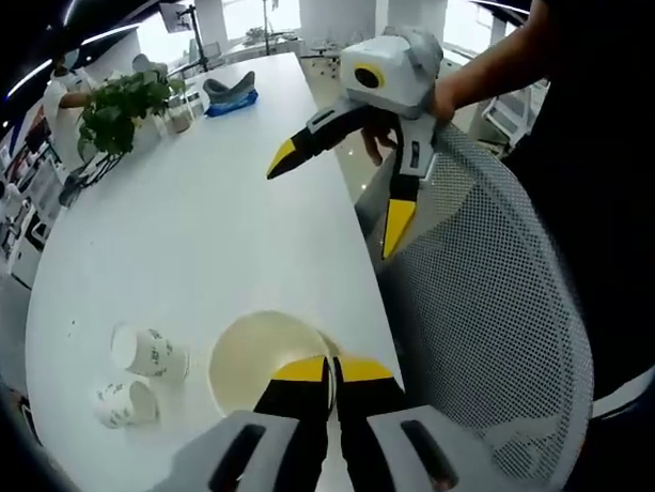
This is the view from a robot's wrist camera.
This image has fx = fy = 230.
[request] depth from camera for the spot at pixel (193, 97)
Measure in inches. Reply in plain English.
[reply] The spot at pixel (193, 97) has a depth from the camera of 21.2 inches.
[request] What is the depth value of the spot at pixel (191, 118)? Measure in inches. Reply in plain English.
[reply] The camera is separated from the spot at pixel (191, 118) by 22.4 inches.
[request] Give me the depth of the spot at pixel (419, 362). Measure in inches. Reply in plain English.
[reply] By my estimate, the spot at pixel (419, 362) is 9.8 inches from the camera.
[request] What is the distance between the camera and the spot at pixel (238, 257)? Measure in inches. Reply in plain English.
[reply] Looking through the camera, the spot at pixel (238, 257) is about 11.6 inches away.
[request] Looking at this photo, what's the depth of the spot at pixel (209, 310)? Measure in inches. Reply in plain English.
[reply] Looking through the camera, the spot at pixel (209, 310) is about 10.0 inches away.
